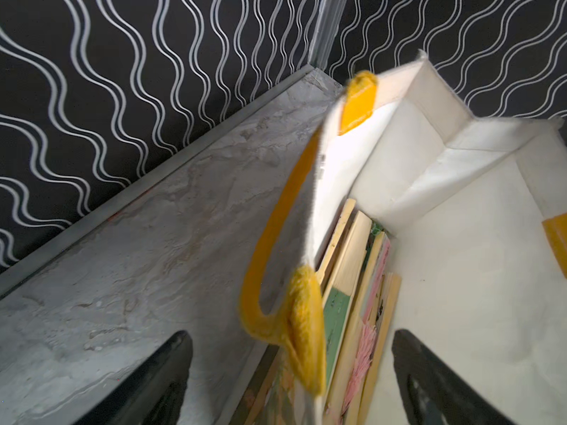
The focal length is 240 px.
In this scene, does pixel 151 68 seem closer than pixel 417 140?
No

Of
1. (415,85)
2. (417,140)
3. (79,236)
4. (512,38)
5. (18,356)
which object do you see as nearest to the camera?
(415,85)

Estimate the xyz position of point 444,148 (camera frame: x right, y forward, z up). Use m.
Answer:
(0.145, 0.204, 0.054)

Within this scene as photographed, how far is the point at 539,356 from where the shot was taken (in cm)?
16.4

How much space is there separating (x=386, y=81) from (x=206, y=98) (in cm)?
27.8

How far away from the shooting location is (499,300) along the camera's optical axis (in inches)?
7.80

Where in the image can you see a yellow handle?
(273,228)

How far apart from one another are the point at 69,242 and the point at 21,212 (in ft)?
0.16

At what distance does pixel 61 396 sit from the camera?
0.23 meters

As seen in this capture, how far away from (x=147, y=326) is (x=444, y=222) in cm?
34.7

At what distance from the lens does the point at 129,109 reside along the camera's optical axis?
0.912 feet

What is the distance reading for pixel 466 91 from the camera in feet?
1.33

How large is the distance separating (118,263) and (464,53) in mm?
589

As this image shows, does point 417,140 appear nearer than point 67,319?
Yes

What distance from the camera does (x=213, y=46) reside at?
315 mm

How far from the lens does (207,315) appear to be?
0.915ft

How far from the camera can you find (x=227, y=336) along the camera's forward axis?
0.900ft

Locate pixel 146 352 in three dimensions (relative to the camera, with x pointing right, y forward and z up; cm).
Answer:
(-13.9, 25.7, -13.3)
